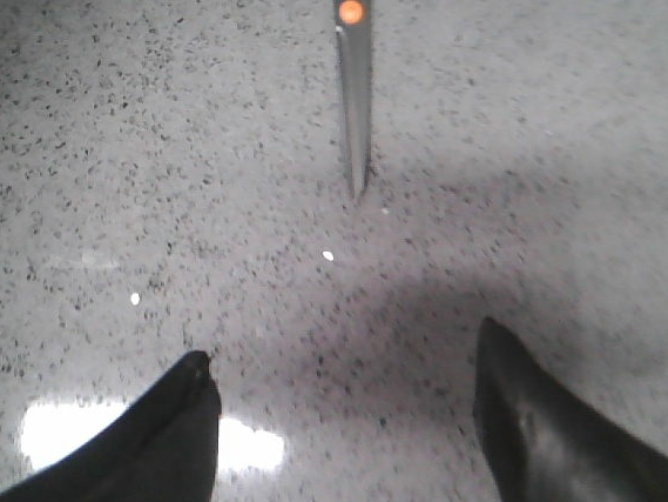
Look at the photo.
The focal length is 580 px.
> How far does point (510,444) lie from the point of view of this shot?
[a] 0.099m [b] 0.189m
[a]
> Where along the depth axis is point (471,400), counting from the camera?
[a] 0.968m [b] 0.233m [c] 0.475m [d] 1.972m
[b]
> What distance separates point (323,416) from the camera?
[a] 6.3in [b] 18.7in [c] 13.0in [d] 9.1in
[d]
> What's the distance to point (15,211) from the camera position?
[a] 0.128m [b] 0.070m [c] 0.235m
[c]
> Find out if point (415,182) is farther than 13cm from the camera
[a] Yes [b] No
[a]
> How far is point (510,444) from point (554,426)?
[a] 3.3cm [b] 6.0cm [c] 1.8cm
[c]
